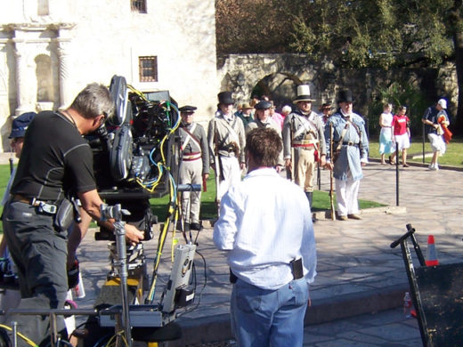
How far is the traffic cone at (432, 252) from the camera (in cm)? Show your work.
Opposite edges: (429, 234), (434, 266)
Physical size ~ 21.6 cm
Size in pixels = sqrt((434 - 429)**2 + (266 - 234)**2) = 32 px
Focal length ~ 830 px
Depth = focal length * physical size / size in pixels = 830 * 21.6 / 32 = 560.2 cm
